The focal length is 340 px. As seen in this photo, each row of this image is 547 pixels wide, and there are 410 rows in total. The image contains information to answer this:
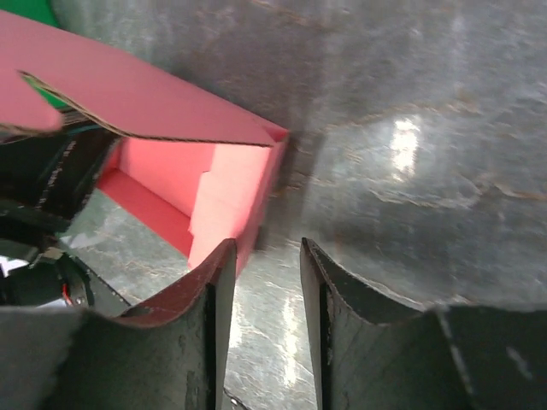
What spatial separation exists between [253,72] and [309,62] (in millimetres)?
33

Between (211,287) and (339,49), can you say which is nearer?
(211,287)

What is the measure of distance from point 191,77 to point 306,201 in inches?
3.99

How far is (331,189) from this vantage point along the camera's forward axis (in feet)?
0.47

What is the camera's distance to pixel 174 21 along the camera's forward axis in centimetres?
18.9

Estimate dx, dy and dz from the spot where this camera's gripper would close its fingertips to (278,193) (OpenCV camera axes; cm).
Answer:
(0.5, -2.4, 1.7)

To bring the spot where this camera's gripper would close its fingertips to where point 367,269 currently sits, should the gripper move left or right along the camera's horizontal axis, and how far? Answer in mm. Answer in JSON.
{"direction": "right", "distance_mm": 43}

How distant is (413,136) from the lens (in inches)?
4.55

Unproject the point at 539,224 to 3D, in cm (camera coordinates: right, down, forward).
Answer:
(7.9, 0.6, 9.7)

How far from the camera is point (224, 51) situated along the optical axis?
16.8 centimetres

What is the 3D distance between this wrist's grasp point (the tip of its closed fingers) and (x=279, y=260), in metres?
0.03

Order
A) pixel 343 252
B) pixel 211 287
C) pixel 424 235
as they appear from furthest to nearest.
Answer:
pixel 343 252, pixel 424 235, pixel 211 287

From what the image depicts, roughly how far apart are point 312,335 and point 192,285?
0.05m

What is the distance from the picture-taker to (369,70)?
121mm

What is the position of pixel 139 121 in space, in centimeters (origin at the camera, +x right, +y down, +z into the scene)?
(-3.4, -2.1, 8.5)

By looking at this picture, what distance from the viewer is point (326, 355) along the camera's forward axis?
85 millimetres

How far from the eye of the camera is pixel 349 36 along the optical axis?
0.12m

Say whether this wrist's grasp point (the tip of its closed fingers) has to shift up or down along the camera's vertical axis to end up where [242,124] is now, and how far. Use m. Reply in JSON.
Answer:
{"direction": "up", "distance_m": 0.049}

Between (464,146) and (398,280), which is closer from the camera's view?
(464,146)

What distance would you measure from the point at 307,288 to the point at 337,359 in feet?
0.17

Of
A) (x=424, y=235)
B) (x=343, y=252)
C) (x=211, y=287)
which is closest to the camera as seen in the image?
(x=211, y=287)

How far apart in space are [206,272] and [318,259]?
38 millimetres

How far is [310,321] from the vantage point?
11.4cm

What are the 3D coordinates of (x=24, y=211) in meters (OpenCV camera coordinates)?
(-0.135, 0.003, 0.180)

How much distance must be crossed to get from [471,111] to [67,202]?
0.689ft

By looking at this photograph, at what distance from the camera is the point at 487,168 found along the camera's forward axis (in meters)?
0.10

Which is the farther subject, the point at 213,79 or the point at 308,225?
the point at 213,79
